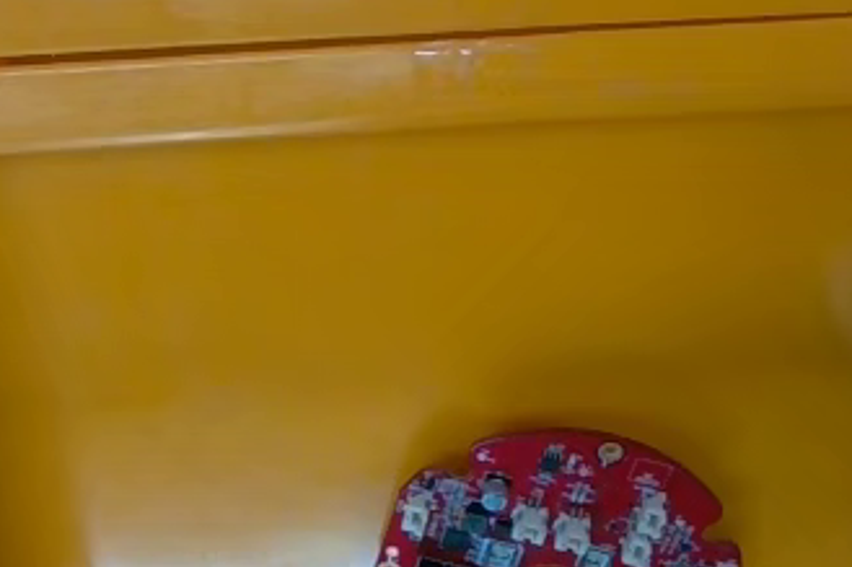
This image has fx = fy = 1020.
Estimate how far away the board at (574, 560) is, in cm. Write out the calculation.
True span ≈ 9.3 cm
Opposite edges: (376, 560), (739, 560)
Apparent span = 739 - 376 = 363 px
Depth = focal length × true span / apparent span = 1020 × 9.3 / 363 = 26.1 cm
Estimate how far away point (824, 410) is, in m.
0.263
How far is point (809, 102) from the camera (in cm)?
17.3
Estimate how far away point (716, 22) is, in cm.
16.9
